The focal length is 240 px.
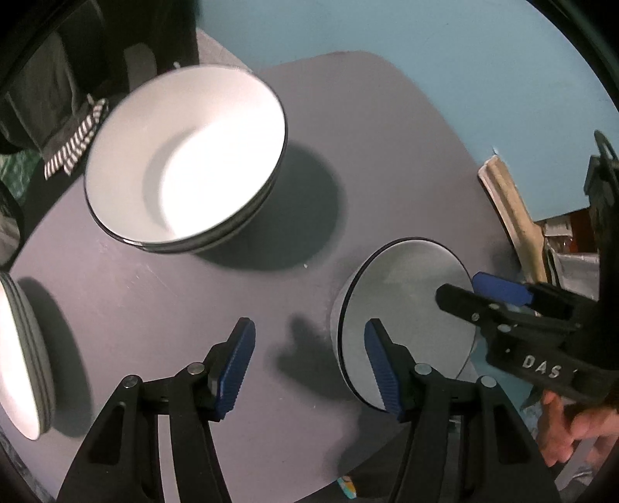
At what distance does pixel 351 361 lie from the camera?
0.124 m

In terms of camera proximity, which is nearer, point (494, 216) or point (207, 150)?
point (207, 150)

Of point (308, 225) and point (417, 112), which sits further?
point (417, 112)

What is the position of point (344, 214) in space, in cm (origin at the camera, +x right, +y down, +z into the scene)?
(2.8, -3.7, 18.3)

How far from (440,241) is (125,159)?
0.259m

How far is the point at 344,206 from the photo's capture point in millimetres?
184

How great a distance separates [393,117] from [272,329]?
24.0cm

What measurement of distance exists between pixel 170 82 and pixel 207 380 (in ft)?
0.499

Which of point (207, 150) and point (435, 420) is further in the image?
point (207, 150)

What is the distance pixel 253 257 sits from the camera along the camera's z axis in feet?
0.538

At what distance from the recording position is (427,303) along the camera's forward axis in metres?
0.145

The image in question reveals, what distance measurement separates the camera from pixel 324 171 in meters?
0.184

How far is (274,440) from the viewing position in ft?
0.485

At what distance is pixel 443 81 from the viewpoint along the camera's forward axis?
0.653ft

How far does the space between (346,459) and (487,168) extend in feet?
1.128

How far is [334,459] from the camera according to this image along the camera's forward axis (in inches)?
6.06

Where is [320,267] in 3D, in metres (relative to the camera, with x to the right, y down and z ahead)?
(0.009, 0.005, 0.173)

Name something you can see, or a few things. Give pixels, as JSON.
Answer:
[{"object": "single small bowl", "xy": [406, 309]}]
